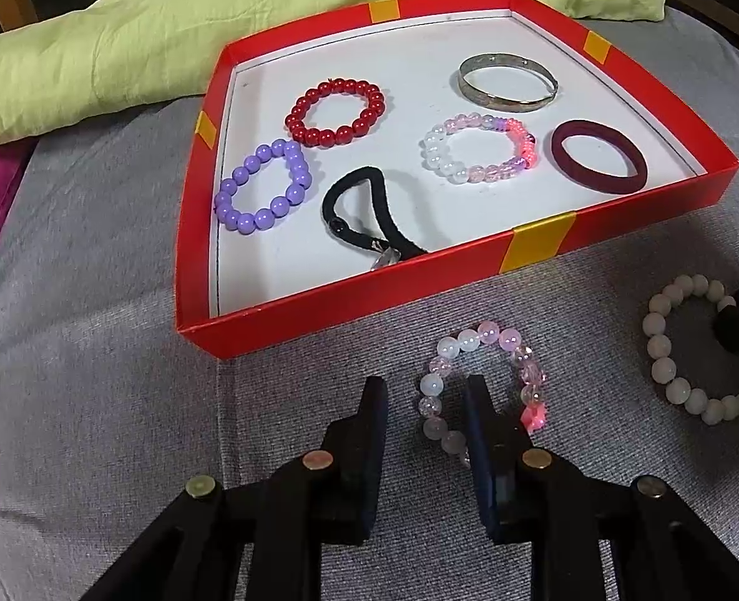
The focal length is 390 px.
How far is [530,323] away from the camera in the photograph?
129 millimetres

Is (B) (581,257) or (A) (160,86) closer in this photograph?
(B) (581,257)

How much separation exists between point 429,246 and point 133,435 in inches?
5.99

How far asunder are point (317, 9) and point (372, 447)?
0.325 metres

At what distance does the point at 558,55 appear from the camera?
21.5 cm

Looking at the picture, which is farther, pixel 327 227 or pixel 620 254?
pixel 327 227

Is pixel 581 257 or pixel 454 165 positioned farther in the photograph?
pixel 454 165

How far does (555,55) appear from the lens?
0.215m

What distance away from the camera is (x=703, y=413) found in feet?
0.308

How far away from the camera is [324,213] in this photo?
0.543ft

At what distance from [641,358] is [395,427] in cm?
9.2

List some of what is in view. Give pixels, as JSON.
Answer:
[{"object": "white bracelet", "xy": [658, 348]}, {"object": "red bead bracelet", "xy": [336, 110]}, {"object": "black hair tie", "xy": [357, 217]}, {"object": "maroon band", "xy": [598, 156]}, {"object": "silver bangle", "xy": [508, 83]}, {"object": "pink-white bracelet", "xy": [476, 147]}]

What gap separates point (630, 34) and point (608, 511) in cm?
44.1

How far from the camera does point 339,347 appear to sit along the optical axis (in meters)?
0.140

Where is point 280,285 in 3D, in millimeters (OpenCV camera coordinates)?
(-38, -6, 159)

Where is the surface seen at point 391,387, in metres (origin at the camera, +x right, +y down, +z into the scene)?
(0.007, 0.030, 0.129)

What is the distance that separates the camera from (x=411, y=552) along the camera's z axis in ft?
0.327

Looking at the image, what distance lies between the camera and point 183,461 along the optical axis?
0.420ft
